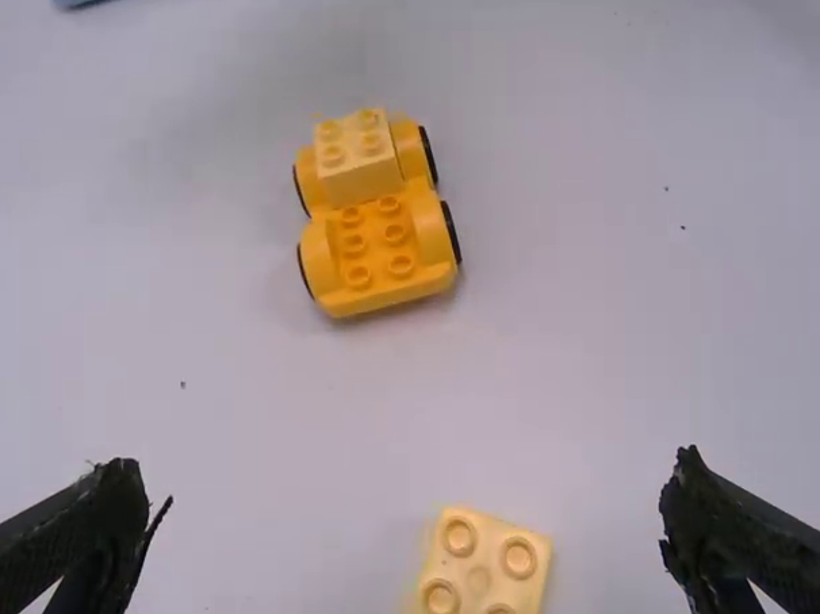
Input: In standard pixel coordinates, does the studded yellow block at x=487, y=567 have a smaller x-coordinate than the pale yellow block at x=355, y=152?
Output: No
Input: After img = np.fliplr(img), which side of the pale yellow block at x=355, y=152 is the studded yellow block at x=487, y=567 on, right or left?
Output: Left
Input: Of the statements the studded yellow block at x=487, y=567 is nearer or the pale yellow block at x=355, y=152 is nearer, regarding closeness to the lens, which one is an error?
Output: The pale yellow block is nearer
